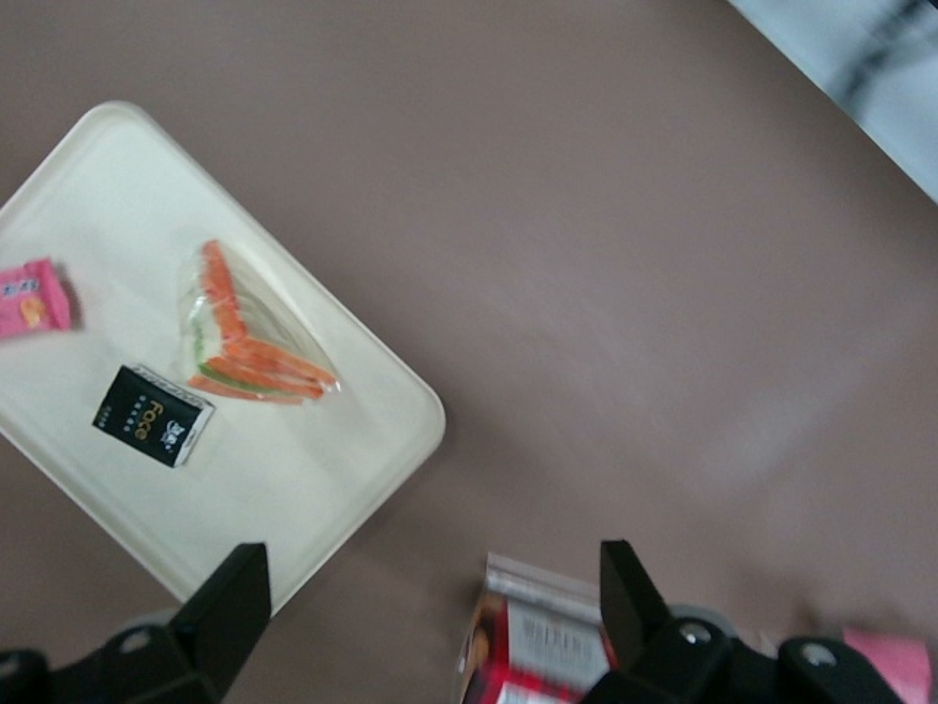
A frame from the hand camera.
Using the gripper's own axes, the move from the fingertips to the pink snack packet at (34, 301) is 324 mm left, 57 mm up and 273 mm forward.
